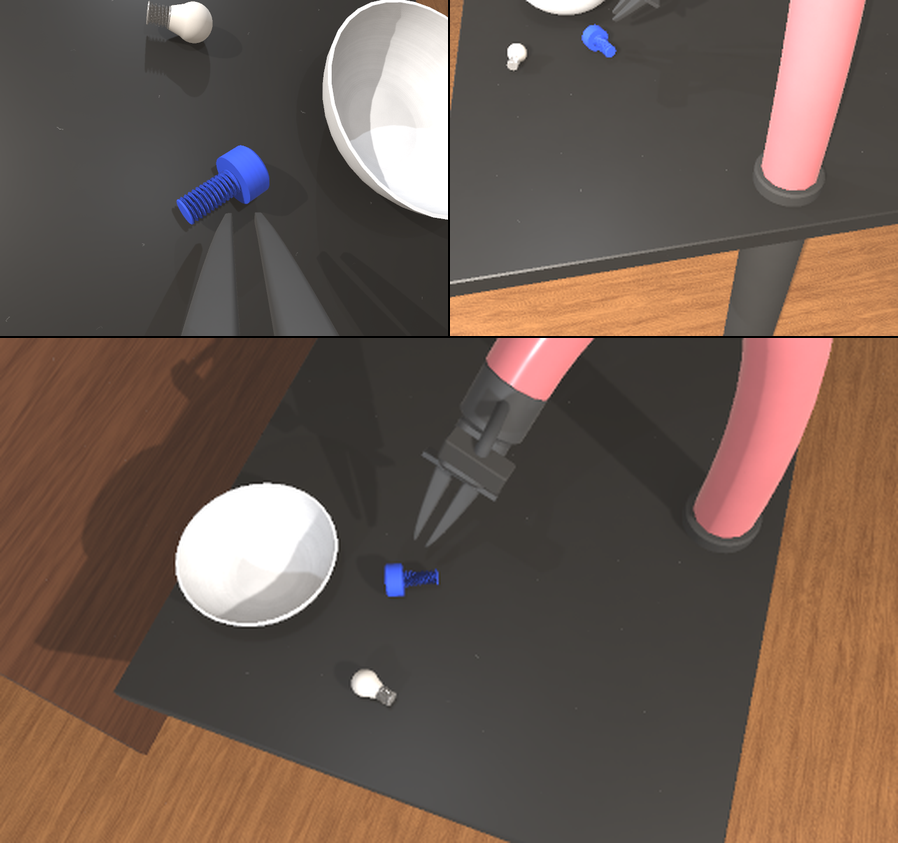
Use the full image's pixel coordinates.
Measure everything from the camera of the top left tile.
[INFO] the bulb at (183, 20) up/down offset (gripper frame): 93 mm up.
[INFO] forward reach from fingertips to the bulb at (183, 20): 122 mm.
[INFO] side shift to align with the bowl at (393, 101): 154 mm to the right.
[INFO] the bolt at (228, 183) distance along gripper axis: 50 mm.
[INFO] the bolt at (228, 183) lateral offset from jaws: 6 mm to the left.
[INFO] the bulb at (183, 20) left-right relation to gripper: Left.
